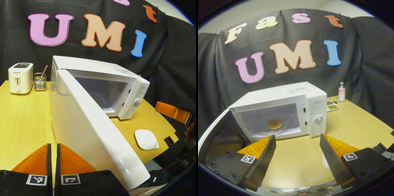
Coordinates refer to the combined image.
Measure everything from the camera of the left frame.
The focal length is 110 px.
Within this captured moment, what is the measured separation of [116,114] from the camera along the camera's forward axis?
1.826 feet

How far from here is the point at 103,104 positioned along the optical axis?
571mm

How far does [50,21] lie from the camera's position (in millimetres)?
533

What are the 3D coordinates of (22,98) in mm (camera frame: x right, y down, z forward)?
(-375, 4, 458)

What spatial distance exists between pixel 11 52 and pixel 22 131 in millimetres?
652

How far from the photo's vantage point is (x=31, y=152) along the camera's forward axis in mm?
242

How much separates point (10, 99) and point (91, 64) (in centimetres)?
43.8

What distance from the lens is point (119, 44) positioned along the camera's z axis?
0.781 metres

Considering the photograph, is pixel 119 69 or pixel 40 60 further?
pixel 40 60

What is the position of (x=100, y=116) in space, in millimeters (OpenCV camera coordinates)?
(4, 29, 156)

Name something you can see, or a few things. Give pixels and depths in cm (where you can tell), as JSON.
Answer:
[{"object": "empty white dish", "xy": [146, 139]}, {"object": "wooden table", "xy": [6, 133], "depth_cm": 25.2}, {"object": "white toaster", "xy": [21, 78], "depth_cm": 44.9}, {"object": "white microwave", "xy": [127, 92], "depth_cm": 49.2}]

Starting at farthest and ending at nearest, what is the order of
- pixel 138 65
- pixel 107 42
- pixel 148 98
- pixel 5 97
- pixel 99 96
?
pixel 148 98, pixel 138 65, pixel 107 42, pixel 99 96, pixel 5 97

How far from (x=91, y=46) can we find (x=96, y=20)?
0.241 meters

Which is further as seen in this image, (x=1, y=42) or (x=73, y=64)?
(x=1, y=42)

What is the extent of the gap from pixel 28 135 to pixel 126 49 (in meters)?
0.925

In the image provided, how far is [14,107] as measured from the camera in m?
0.382

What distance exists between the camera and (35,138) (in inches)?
11.72

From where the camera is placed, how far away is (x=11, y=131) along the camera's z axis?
27.1cm
